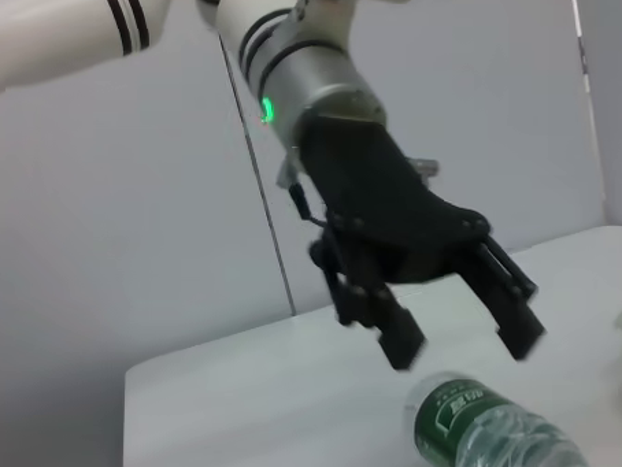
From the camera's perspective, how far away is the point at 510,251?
0.997m

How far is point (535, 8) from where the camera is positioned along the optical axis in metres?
0.950

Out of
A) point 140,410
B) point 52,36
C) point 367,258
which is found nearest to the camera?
point 367,258

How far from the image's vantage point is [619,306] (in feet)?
2.399

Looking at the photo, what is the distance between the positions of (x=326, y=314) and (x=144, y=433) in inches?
10.93

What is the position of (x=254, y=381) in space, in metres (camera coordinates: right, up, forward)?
(-0.053, -0.137, 0.769)

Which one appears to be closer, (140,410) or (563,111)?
(140,410)

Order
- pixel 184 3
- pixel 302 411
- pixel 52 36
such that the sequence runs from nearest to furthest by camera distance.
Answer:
pixel 52 36 < pixel 302 411 < pixel 184 3

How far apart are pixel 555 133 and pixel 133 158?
0.486m

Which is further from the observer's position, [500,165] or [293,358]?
[500,165]

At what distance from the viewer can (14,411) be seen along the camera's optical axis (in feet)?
2.958

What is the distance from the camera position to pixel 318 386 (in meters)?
0.715

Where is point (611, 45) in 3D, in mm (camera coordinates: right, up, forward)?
(332, 207, 914)

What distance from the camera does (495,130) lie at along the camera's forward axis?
96.8 cm

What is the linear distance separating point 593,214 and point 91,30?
704 millimetres

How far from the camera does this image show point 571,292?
2.613ft

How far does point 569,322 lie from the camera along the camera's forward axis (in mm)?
721

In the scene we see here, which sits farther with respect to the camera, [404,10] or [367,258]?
[404,10]

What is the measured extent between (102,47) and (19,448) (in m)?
0.559

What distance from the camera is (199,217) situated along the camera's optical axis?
3.010 ft

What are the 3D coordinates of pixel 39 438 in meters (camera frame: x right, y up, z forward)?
(-0.292, -0.222, 0.912)

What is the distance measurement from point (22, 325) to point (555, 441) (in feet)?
2.086

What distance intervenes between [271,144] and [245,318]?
0.199 meters
